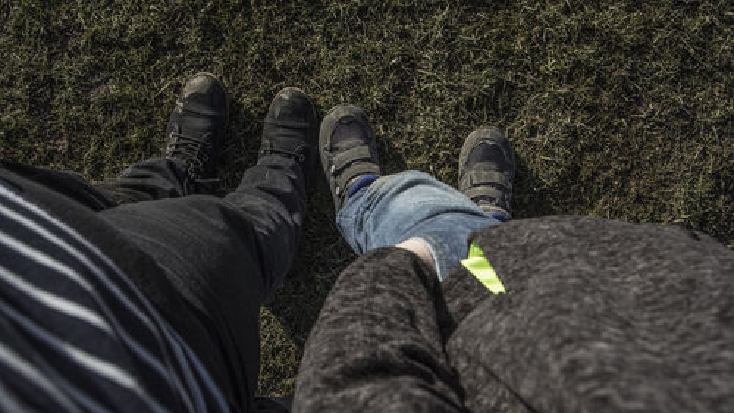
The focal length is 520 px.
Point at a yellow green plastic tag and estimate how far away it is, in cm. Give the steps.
Pixel: (482, 269)
Edge pixels: (469, 247), (499, 293)
Span in pixels = √((499 − 469)² + (293 − 247)²) = 55 px
True span ≈ 5.2 cm
Distance = focal length × true span ÷ span in pixels = 520 × 5.2 ÷ 55 = 49.2 cm
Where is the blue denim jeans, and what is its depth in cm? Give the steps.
Pixel: (413, 218)
Edge pixels: (339, 210), (505, 219)
Span in pixels = √((505 − 339)² + (219 − 210)²) = 166 px
True span ≈ 24.7 cm
Distance = focal length × true span ÷ span in pixels = 520 × 24.7 ÷ 166 = 77.4 cm
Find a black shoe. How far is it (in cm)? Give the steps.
Pixel: (198, 128)
Edge pixels: (191, 187), (204, 74)
Span in pixels = √((204 − 191)² + (187 − 74)²) = 114 px
True span ≈ 21.6 cm
Distance = focal length × true span ÷ span in pixels = 520 × 21.6 ÷ 114 = 98.5 cm
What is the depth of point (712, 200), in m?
0.984
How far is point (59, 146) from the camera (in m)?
1.032
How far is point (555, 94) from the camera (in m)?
0.989
